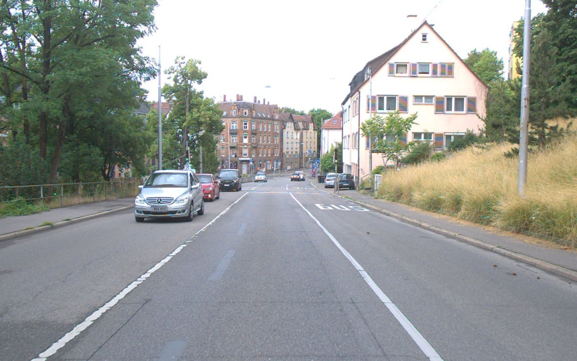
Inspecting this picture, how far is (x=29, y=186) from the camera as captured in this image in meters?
22.4

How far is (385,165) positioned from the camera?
41.6 meters

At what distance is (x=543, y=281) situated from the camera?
8724 millimetres

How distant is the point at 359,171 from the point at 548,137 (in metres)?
26.5

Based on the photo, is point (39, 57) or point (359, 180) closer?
point (39, 57)

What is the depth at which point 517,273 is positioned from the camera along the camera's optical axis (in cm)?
924

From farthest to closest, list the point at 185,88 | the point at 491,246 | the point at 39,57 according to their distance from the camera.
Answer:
1. the point at 185,88
2. the point at 39,57
3. the point at 491,246

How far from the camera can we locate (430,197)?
878 inches

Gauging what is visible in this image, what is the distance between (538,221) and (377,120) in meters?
29.7

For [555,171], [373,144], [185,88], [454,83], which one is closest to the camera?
[555,171]

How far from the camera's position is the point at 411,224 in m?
18.6

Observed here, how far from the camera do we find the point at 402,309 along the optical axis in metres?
6.54

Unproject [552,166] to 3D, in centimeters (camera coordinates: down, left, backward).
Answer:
(-37, -749, -1617)

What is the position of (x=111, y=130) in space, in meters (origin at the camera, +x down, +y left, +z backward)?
(-2.94, 10.89, -35.48)

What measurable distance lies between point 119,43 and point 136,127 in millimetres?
13101

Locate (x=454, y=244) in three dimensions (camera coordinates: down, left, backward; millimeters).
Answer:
(1390, -3826, -13177)

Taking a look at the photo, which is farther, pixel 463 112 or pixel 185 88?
pixel 185 88

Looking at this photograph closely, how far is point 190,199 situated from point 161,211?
988mm

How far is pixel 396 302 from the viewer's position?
23.1 feet

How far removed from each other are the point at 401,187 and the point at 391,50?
23.6 metres

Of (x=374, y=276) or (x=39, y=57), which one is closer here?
(x=374, y=276)

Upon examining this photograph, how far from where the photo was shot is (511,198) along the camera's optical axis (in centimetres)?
1401

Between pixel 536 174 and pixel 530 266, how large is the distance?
544cm
